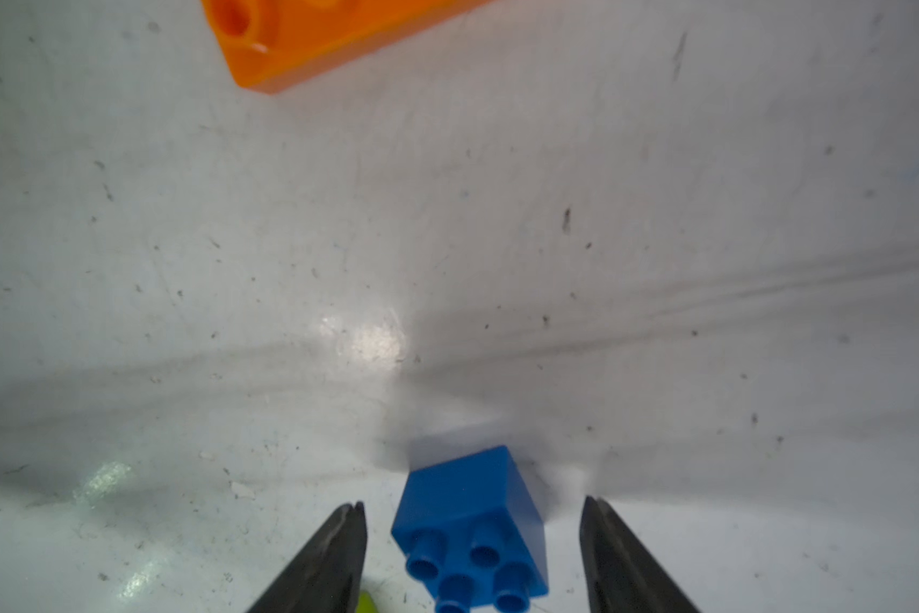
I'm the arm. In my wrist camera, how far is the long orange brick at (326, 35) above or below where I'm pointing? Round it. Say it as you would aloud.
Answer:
up: ten centimetres
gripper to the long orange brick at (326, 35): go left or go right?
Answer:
left
